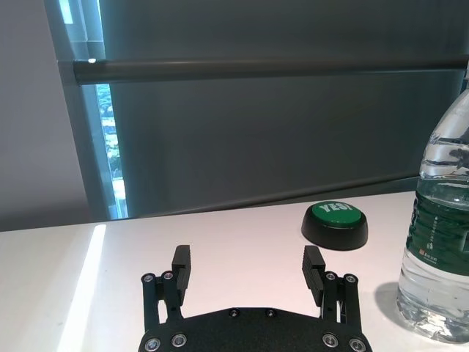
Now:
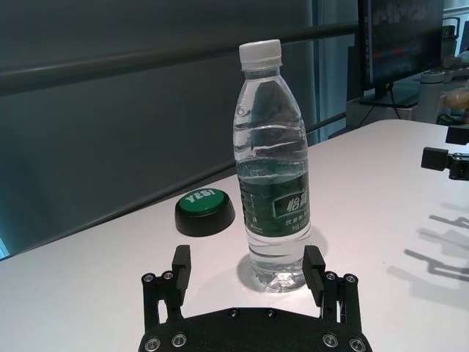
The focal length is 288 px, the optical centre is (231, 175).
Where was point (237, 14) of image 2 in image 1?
[384, 35]
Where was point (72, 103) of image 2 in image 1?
[209, 96]
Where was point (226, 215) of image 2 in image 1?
[360, 235]
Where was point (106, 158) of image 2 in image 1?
[223, 151]
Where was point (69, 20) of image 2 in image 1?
[227, 23]
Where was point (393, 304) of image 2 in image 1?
out of view
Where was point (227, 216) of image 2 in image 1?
[361, 236]
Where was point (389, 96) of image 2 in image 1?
out of view
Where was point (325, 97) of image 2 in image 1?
hidden
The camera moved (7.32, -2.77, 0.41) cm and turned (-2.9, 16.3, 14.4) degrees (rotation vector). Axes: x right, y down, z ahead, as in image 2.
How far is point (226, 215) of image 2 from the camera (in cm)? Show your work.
Same point in image 1: (360, 235)
Lens distortion: small
Without the rotation = (360, 235) rotated by (2.9, -16.3, -14.4) degrees = (279, 195)
Disparity in x = 279 - 226 = 53 px
Pixels from centre = 279 - 231 = 48 px
Depth = (focal length × move right - pixels from centre × move ahead) / disparity = (288 × 7.32 - 48 × 0.41) / 53 = (2108.16 - 19.68) / 53 = 2088.48 / 53 = 39.4 cm
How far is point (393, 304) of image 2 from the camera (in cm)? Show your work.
Same point in image 1: out of view, so can't triangulate
Depth ≈ 24.6 cm
